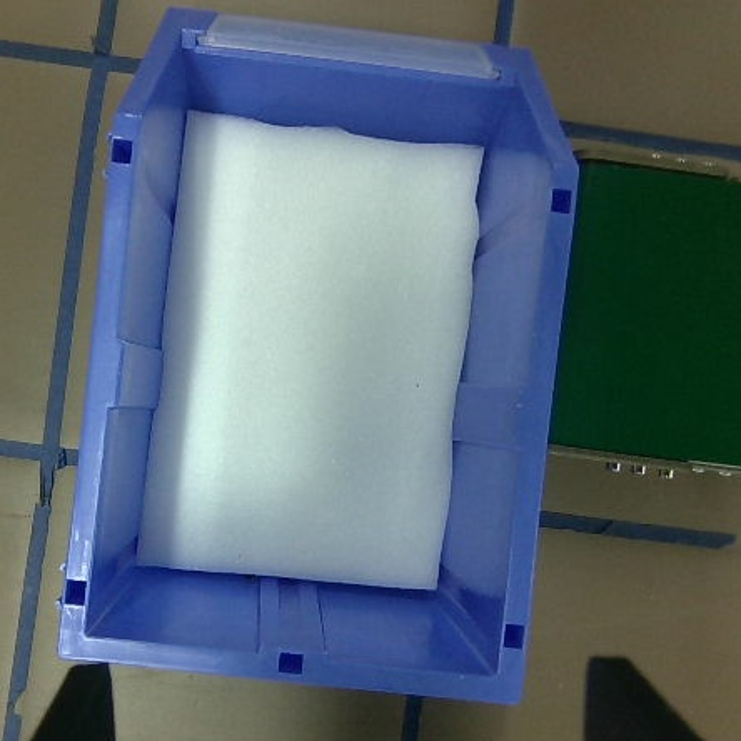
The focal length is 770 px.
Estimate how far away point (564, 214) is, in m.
0.331
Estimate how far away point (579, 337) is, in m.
0.395
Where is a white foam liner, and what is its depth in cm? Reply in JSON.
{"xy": [314, 351], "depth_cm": 42.9}
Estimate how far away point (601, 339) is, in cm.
39.5
